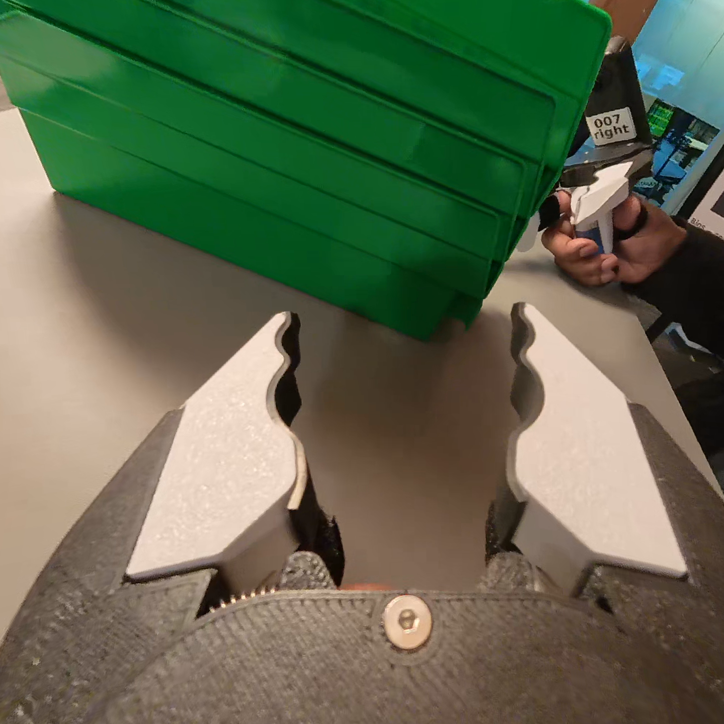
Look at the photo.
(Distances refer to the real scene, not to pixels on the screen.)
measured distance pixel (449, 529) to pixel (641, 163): 12 inches
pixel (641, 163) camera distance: 11 inches
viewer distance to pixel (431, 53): 6 inches
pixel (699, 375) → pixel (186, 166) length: 28 inches
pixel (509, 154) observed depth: 7 inches
